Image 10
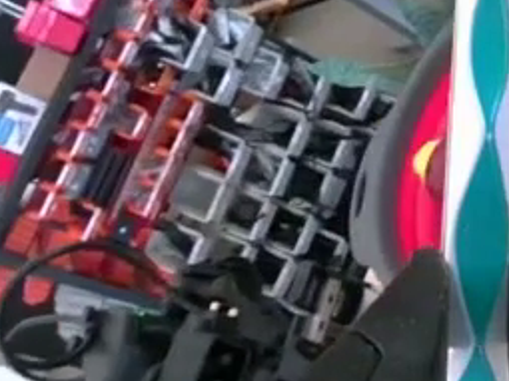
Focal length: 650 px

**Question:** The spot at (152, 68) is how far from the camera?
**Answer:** It's about 2.22 m away.

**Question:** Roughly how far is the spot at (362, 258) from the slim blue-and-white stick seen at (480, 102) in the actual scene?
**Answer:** 0.28 m

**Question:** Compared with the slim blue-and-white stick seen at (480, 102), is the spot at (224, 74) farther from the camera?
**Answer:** yes

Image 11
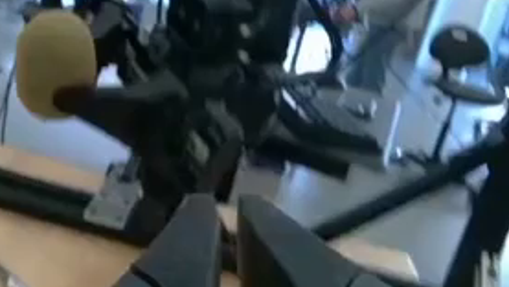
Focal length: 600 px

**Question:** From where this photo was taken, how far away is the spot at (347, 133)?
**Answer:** Roughly 1.08 m.

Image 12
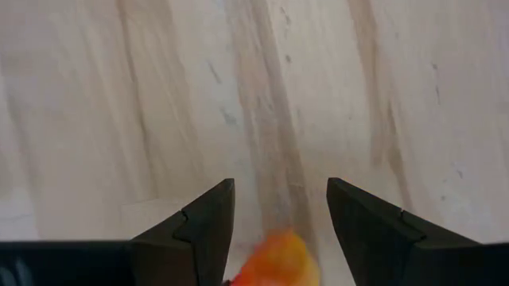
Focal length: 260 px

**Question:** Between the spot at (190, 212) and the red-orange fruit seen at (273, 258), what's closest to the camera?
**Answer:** It looks like the spot at (190, 212) is nearer.

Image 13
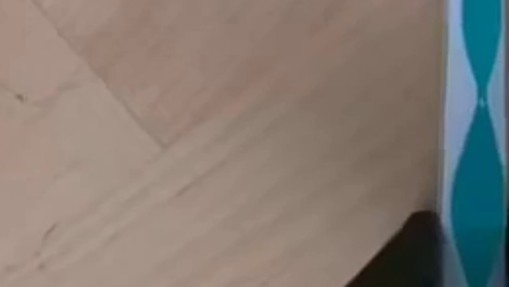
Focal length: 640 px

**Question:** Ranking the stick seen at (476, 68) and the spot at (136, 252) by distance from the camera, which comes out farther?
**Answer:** That would be the spot at (136, 252).

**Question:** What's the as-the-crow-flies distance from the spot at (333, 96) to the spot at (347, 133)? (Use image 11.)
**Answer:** It's about 0.28 m.

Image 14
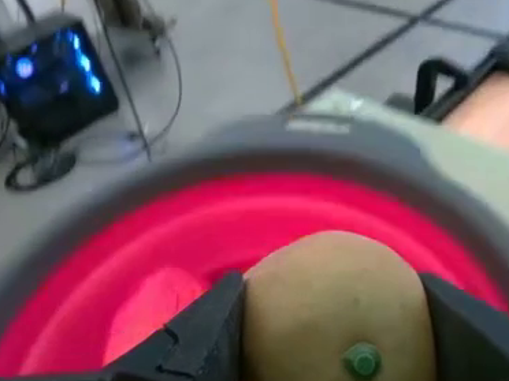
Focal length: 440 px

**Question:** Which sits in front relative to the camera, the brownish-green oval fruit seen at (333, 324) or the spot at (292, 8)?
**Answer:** That would be the brownish-green oval fruit seen at (333, 324).

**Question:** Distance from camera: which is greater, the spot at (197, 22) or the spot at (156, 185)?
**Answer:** The spot at (197, 22), I'd say.

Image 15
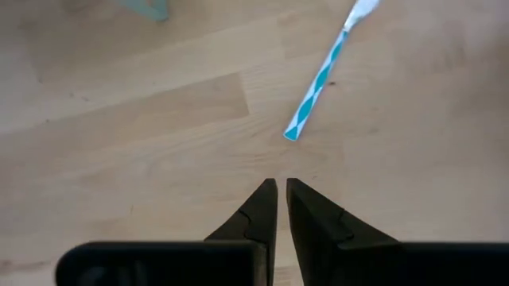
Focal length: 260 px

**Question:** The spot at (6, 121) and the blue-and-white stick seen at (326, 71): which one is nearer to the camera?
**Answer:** Closer: the blue-and-white stick seen at (326, 71)

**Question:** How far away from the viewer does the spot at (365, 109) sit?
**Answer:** About 0.28 m.

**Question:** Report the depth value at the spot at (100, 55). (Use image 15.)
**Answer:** Estimated at 0.30 m.

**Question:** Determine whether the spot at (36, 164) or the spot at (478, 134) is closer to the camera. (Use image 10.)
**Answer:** The spot at (478, 134) is nearer the lens.

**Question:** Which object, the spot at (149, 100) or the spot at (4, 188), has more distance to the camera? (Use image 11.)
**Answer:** It's the spot at (4, 188).

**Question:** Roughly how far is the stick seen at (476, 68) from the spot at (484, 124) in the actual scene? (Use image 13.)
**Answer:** They're about 0.01 m apart.

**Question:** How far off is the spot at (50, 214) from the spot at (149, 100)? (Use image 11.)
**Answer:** Approximately 0.39 m.

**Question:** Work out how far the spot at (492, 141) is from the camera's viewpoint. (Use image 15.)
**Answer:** About 0.27 m from the camera.

